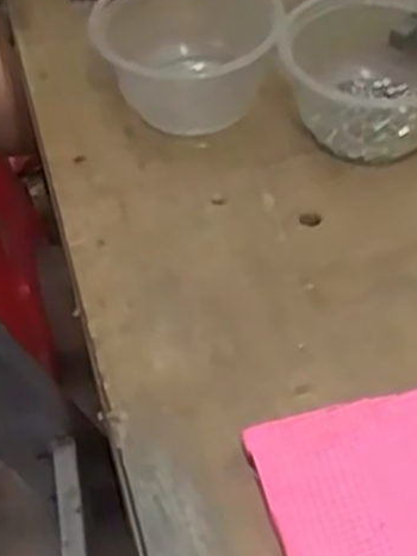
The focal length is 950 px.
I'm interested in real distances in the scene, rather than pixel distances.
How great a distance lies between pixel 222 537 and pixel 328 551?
0.05 metres

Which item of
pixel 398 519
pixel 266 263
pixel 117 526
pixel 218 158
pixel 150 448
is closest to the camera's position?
pixel 398 519

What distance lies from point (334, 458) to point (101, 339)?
0.459ft

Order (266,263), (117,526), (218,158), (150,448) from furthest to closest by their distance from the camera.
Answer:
(117,526) → (218,158) → (266,263) → (150,448)

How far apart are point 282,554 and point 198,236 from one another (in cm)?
19.9

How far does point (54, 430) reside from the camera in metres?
1.04

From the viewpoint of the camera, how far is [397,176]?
22.47 inches

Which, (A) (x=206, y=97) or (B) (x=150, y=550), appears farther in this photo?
(A) (x=206, y=97)

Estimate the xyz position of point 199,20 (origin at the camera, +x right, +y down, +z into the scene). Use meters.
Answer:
(-0.005, -0.165, 0.621)

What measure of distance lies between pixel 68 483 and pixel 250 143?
22.56 inches

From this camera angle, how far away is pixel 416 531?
0.41 m

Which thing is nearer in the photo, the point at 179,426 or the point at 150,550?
the point at 150,550

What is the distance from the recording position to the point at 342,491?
1.391 ft

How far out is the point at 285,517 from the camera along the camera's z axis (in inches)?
16.40

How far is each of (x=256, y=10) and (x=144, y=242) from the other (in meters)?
0.17

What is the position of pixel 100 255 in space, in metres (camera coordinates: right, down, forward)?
(-0.060, -0.012, 0.537)

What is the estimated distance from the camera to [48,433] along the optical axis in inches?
41.33

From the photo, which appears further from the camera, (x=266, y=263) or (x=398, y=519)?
(x=266, y=263)

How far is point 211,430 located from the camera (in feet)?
1.52

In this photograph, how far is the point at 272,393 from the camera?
47.2cm

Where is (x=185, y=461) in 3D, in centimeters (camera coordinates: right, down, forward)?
(-1.1, 8.8, 45.2)

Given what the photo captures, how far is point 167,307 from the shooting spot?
0.51 metres

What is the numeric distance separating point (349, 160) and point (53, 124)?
0.20 meters
